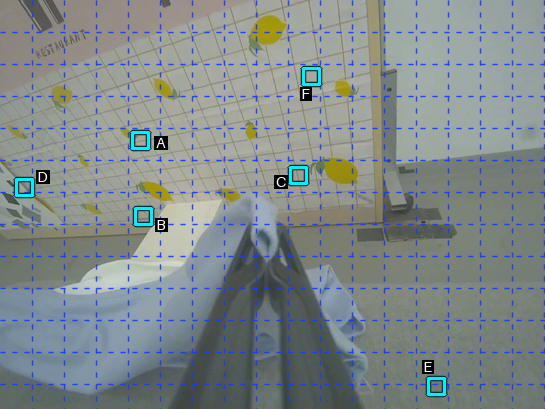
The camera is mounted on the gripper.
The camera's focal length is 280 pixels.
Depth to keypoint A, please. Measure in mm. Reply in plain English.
From the lens, keypoint A is about 801 mm away.
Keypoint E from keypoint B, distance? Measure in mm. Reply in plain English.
Keypoint B lies at a distance from keypoint E of about 1039 mm.
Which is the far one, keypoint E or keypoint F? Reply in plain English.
Measured from the camera, the farther of keypoint E and keypoint F is keypoint F.
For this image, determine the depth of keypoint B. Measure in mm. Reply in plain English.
The camera is separated from keypoint B by 1050 mm.
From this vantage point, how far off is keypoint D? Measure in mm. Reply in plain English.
Along the camera's viewing axis, keypoint D is 1059 mm out.
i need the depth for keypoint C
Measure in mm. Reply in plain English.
The camera sees keypoint C at a depth of 793 mm.
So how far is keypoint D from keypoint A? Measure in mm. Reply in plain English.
The real-world distance between keypoint D and keypoint A is approximately 684 mm.
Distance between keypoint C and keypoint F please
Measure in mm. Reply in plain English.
The 3D distance between keypoint C and keypoint F comes to 268 mm.
